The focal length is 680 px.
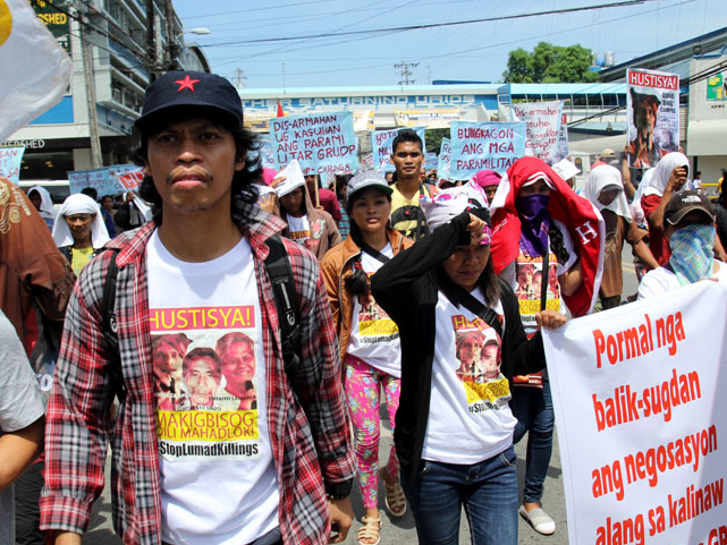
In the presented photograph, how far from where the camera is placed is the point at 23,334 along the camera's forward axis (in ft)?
9.64

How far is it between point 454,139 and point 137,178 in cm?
575

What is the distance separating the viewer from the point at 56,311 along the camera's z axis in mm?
2928

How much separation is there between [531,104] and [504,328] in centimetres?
967

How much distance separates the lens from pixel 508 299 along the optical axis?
2.88 m

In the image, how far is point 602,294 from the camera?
5.61 m

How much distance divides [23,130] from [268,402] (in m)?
33.2

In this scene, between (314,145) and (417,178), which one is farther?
(314,145)

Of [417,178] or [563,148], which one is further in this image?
[563,148]

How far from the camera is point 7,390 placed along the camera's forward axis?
1.75m

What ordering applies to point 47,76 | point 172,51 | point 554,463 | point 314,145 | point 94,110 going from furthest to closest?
point 94,110, point 172,51, point 314,145, point 554,463, point 47,76

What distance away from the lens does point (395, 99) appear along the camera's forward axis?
63.9 metres

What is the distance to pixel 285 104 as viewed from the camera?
6219 centimetres

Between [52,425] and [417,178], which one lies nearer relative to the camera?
[52,425]

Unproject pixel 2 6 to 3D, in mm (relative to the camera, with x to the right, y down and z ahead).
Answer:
(-1264, -933, 2369)

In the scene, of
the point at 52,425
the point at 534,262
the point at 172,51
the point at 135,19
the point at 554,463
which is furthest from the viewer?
the point at 135,19

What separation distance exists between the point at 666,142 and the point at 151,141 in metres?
9.38

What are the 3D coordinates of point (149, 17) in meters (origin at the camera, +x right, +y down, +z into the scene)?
(-6.01, -7.14, 19.01)

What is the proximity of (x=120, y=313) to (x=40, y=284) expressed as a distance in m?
1.31

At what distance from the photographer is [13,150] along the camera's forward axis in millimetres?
8515

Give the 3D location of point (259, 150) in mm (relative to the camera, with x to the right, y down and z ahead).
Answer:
(-336, -393, 2177)

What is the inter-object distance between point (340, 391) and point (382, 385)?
2.17m

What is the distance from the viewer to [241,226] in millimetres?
1968
